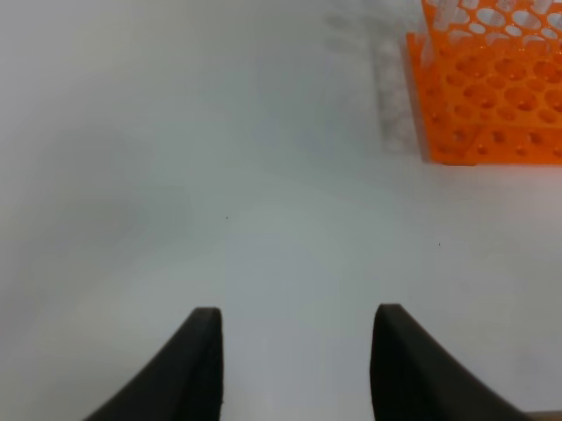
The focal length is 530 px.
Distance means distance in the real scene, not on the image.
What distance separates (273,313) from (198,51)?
0.29 metres

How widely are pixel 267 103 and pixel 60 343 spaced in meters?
0.28

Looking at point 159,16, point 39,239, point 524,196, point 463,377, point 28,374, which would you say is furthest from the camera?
point 159,16

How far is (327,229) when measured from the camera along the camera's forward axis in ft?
1.47

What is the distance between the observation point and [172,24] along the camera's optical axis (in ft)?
1.85

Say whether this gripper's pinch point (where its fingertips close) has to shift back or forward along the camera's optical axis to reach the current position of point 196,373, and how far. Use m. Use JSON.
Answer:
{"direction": "back", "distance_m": 0.030}

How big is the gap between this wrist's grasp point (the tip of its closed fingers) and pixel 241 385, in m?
0.26

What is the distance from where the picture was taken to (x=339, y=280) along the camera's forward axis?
42.2 cm

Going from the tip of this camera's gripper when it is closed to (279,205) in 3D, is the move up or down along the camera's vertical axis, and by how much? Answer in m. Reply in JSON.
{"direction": "up", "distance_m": 0.036}

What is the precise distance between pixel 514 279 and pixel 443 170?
0.12m

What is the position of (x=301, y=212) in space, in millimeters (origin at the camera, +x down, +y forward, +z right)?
(0, 453, 14)

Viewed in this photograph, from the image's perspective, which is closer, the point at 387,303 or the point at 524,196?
the point at 387,303

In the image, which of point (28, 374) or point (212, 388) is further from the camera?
point (28, 374)

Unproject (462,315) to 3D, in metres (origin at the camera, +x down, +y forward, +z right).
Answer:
(0.080, 0.418, 0.138)

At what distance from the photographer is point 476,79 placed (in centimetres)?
48.9

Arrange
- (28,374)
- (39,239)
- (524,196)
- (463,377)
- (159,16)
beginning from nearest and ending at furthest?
1. (463,377)
2. (28,374)
3. (39,239)
4. (524,196)
5. (159,16)

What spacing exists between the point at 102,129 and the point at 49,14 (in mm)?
168

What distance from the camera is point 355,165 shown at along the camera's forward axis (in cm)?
48.8

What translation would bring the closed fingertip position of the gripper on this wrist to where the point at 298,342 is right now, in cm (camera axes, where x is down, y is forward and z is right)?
(6.4, 26.6, 0.6)

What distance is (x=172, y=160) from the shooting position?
0.47 metres

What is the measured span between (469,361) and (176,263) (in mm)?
231

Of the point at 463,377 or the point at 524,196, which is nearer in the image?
the point at 463,377

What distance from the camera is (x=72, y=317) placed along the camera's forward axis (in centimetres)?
38.0

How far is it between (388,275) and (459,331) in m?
0.07

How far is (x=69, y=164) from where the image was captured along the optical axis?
1.481 feet

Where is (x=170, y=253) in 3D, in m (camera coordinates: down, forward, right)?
(0.032, 0.416, -0.089)

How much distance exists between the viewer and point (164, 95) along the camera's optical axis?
1.664 feet
